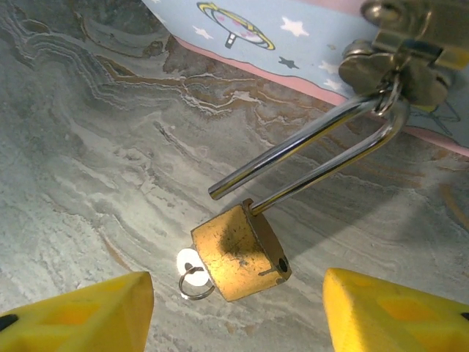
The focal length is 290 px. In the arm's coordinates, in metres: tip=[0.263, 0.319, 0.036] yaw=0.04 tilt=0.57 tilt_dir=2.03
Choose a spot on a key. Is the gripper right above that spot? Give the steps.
Key: at (189, 262)
Spot straight below the gripper: (240, 282)
Gap right in the image ≈ -0.025 m
Gap up in the image ≈ 0.002 m
Image right, in the arm's axes = (cos(yaw), sin(yaw)) = (cos(0.04), sin(0.04)) = (0.999, 0.040)
Image up, in the arm's axes = (-sin(yaw), cos(yaw)) = (-0.040, 0.999)
Move = gap right · image right + gap up · image up = -0.025 · (0.999, 0.040) + 0.002 · (-0.040, 0.999) = (-0.025, 0.001) m
Target = tip + move = (0.263, 0.319) + (-0.025, 0.001) = (0.238, 0.320) m
Distance to move = √((-0.025)² + 0.001²) = 0.025 m
Lined up (within 0.02 m)? 0.025 ≥ 0.02, so no
